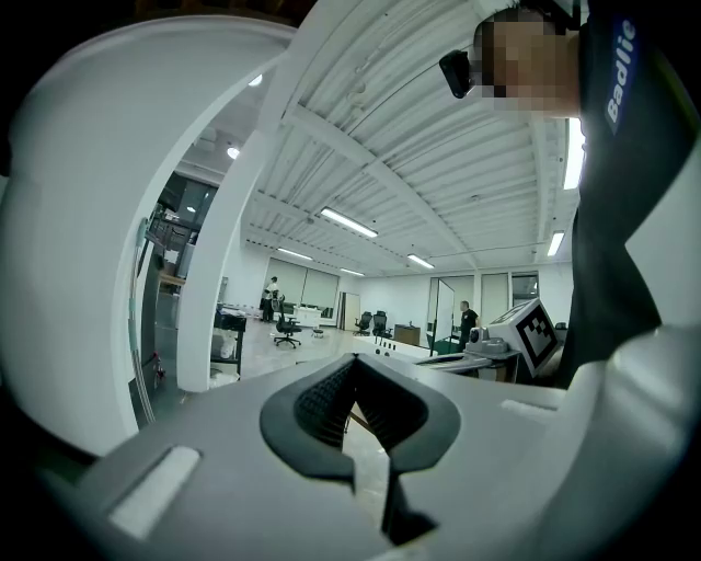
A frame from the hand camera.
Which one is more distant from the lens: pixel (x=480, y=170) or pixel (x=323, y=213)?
pixel (x=323, y=213)
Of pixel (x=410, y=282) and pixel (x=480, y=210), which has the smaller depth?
pixel (x=480, y=210)
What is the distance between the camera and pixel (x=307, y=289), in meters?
5.93 m
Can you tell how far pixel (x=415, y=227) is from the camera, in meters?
3.19 m
